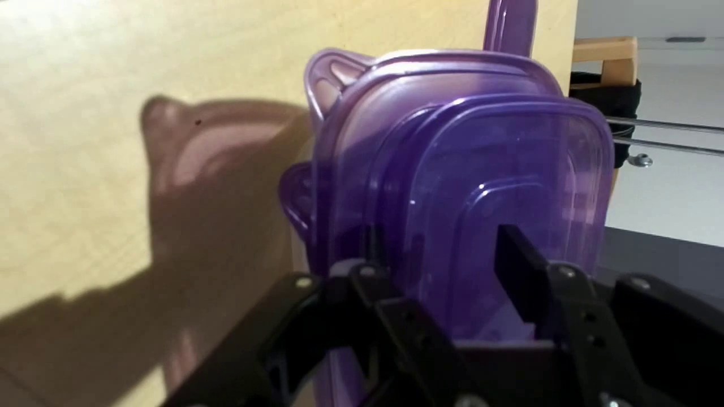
Q: Please tell me the depth of the surface at (257, 232) as seen from the camera. Measure in mm. Roughly is fine. Just the number.
A: 242
Q: From the camera's point of view, is the paler lid located at (418, 84) more than 100 millimeters away?
A: Yes
Q: Depth comparison between the surface at (499, 79) and the surface at (432, 330): which is farther?
A: surface at (499, 79)
Q: What's the distance to the surface at (375, 312) from the camera position? Measure in mm. Roughly is fine. Just the number.
A: 98
Q: camera distance: the surface at (254, 51) less than the surface at (608, 391)?
A: No
Q: Find the real distance, not the image one, between the surface at (375, 312) and the paler lid located at (418, 84). Measure in mm. Roughly is fine. Just the number.
A: 99
Q: In this picture, how far from the camera is the surface at (345, 42)? Measure in mm. Roughly is fine. Just the number.
A: 268
Q: Distance between the surface at (254, 51) and the surface at (345, 42) please
Measure in mm. Roughly is fine. Just the number.
A: 75
